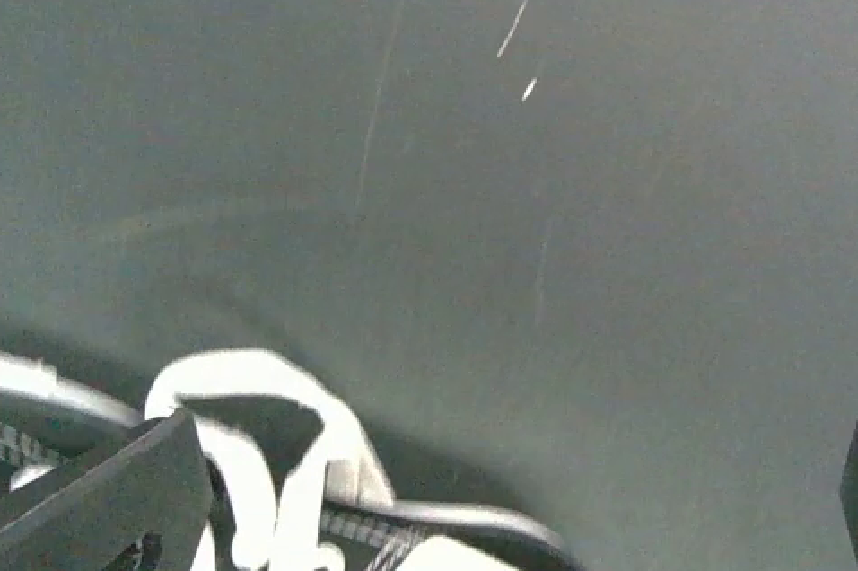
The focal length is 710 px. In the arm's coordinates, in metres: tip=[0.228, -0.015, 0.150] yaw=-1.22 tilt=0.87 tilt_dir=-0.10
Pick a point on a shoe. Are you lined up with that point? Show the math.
Shoe: at (325, 555)
Where the gripper would land if lowered vertically: (321, 447)
Gap right in the picture ~ -0.004 m
Gap up in the picture ~ -0.025 m
Picture right, in the arm's axes = (cos(yaw), sin(yaw)) = (cos(-1.22), sin(-1.22)) = (0.344, -0.939)
Picture up, in the arm's axes = (-sin(yaw), cos(yaw)) = (0.939, 0.344)
Move = gap right * picture right + gap up * picture up = -0.004 * (0.344, -0.939) + (-0.025) * (0.939, 0.344) = (-0.025, -0.005) m
Target = tip + move = (0.228, -0.015) + (-0.025, -0.005) = (0.203, -0.020) m
Length of the move = sqrt((-0.025)**2 + (-0.005)**2) = 0.025 m
Lined up (within 0.02 m)? 0.025 >= 0.02, so no
